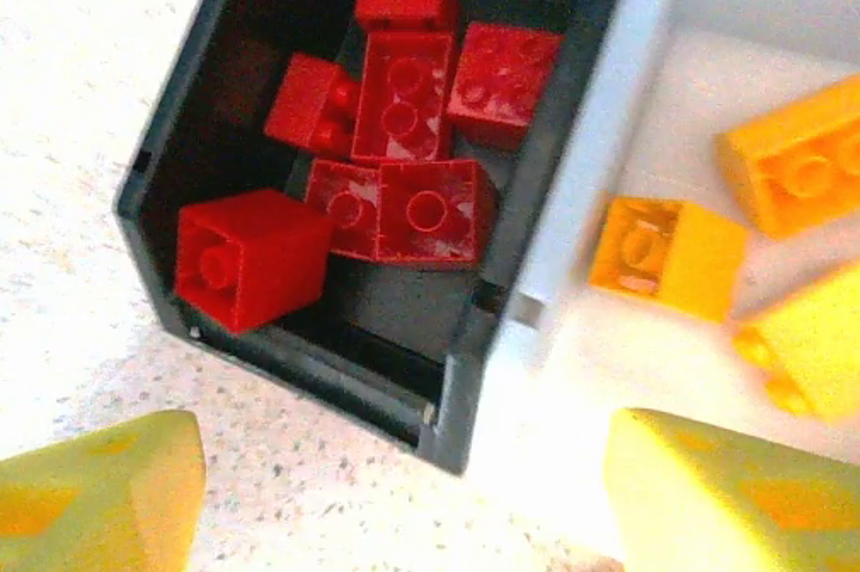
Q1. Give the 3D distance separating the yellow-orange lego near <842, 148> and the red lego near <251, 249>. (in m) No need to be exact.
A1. 0.17m

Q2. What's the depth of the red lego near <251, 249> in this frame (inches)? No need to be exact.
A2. 8in

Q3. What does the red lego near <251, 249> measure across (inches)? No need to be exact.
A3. 2in

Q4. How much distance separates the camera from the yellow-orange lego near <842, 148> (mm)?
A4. 188mm

